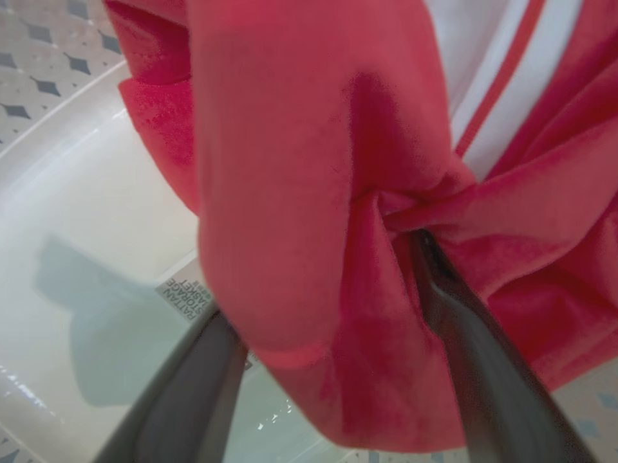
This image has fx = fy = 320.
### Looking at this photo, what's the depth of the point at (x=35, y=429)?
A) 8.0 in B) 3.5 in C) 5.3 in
C) 5.3 in

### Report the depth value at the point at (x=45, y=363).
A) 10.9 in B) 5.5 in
B) 5.5 in

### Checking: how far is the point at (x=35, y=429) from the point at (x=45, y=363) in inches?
1.0 in.

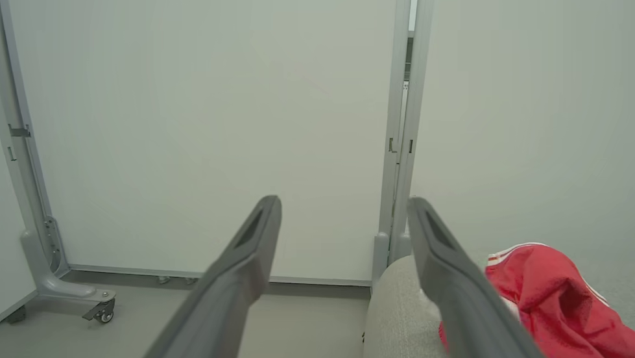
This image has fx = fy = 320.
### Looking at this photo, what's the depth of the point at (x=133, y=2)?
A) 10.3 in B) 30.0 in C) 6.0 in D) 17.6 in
B) 30.0 in

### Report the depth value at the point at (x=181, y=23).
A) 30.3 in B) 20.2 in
A) 30.3 in

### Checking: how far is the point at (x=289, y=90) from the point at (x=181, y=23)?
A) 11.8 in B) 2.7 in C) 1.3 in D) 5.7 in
A) 11.8 in

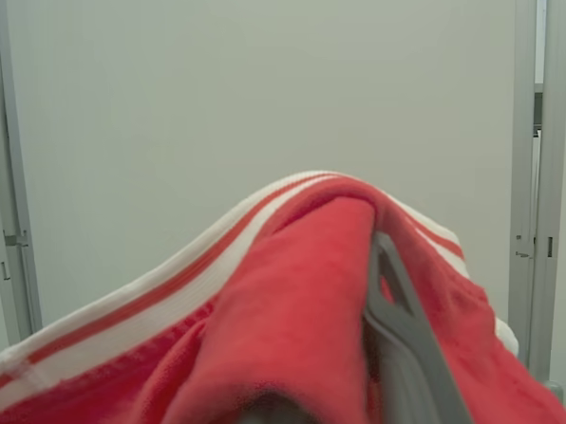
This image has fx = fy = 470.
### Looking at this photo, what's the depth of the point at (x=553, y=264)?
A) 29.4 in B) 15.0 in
A) 29.4 in

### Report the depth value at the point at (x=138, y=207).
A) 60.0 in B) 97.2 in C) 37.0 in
C) 37.0 in

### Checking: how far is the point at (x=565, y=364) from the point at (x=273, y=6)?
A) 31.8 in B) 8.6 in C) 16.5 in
A) 31.8 in

